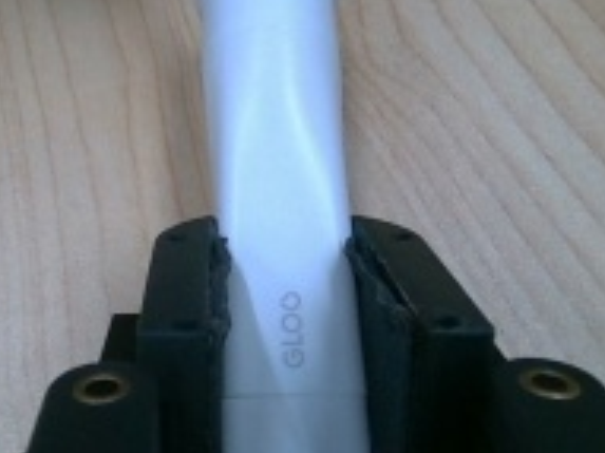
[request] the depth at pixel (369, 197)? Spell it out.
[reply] twelve centimetres
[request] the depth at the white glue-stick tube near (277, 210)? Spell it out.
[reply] eight centimetres
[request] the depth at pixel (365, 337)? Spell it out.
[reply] eight centimetres
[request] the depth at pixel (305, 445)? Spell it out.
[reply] seven centimetres
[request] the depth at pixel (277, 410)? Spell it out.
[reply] seven centimetres
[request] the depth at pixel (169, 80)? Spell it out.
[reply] thirteen centimetres
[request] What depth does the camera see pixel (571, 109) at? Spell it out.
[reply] fourteen centimetres
